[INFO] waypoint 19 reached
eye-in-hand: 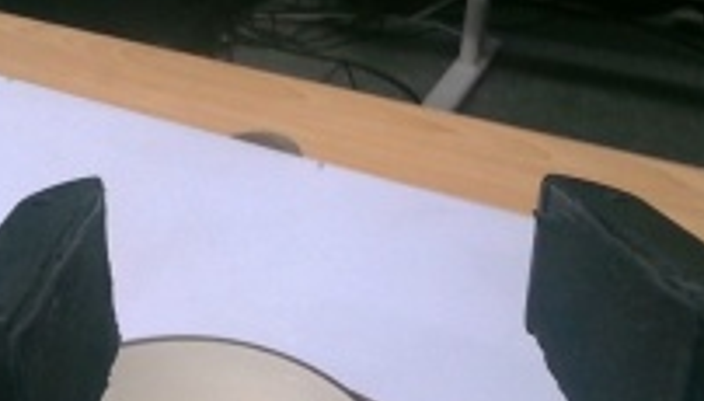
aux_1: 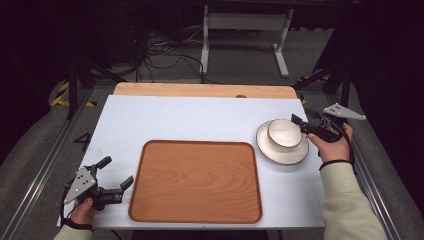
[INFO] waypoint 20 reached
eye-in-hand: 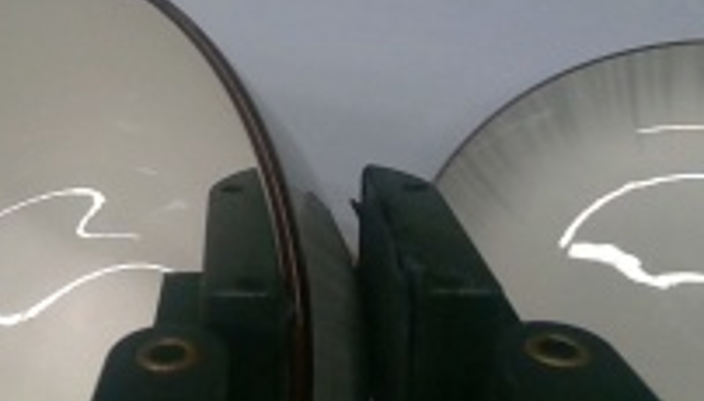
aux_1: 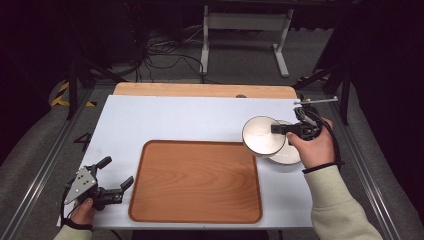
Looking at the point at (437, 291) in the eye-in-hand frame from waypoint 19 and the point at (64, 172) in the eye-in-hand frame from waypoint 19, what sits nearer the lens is the point at (437, 291) in the eye-in-hand frame from waypoint 19.
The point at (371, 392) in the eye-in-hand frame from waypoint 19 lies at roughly 265 mm from the camera.
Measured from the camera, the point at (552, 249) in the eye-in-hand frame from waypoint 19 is 100 mm away.
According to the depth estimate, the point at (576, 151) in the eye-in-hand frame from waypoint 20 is 256 mm from the camera.
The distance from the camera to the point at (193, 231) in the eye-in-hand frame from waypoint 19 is 325 mm.
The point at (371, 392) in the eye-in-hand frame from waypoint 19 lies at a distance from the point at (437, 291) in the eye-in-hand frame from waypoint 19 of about 56 mm.
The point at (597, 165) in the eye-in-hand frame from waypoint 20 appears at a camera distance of 256 mm.
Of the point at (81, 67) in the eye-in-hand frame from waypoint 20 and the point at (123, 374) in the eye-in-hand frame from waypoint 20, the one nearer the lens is the point at (123, 374) in the eye-in-hand frame from waypoint 20.
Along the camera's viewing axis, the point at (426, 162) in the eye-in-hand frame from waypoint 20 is 280 mm out.
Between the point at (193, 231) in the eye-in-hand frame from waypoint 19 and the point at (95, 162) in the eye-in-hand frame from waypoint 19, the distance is 77 mm.
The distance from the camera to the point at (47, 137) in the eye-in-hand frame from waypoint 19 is 378 mm.
